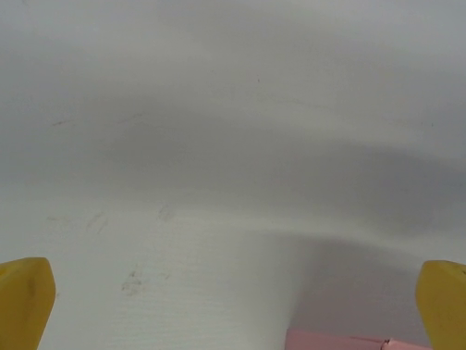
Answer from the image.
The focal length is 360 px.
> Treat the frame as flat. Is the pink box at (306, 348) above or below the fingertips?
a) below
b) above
a
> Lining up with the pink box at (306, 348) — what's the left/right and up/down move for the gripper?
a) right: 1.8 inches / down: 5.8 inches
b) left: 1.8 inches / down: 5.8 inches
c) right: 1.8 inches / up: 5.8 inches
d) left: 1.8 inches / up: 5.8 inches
a
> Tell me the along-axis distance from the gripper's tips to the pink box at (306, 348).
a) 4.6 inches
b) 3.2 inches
b
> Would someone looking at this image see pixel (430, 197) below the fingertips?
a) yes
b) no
b
